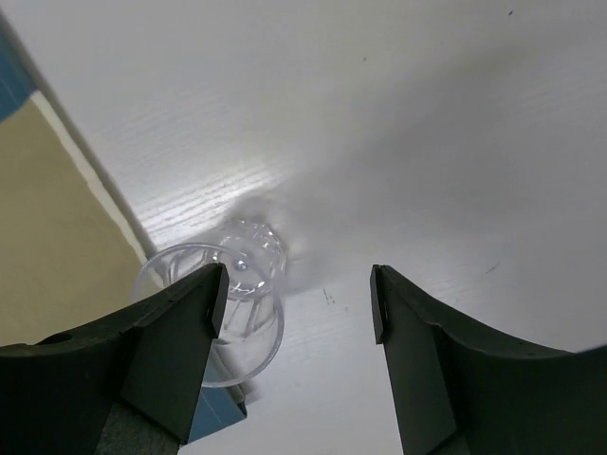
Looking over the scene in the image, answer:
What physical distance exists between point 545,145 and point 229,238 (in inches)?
8.94

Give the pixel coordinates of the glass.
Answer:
(252, 319)

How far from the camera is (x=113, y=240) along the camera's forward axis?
27.6 cm

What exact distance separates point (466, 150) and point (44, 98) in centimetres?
29.1

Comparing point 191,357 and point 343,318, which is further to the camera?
point 343,318

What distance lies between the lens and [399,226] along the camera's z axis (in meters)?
0.265

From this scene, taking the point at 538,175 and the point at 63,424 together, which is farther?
the point at 538,175

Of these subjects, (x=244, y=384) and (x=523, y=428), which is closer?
(x=523, y=428)

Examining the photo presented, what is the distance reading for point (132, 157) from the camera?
0.261 meters

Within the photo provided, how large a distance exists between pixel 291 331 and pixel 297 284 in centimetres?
4.0

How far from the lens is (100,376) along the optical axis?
67 millimetres

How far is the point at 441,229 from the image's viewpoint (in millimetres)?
264

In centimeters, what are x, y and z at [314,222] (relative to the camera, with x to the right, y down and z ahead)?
(0.2, -0.2, 26.7)

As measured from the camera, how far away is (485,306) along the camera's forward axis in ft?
0.909

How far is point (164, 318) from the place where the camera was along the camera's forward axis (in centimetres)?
9.4

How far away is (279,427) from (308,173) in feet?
0.710

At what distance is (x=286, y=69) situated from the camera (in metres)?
0.242

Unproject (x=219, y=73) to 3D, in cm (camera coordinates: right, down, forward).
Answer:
(-6.1, -10.0, 24.5)
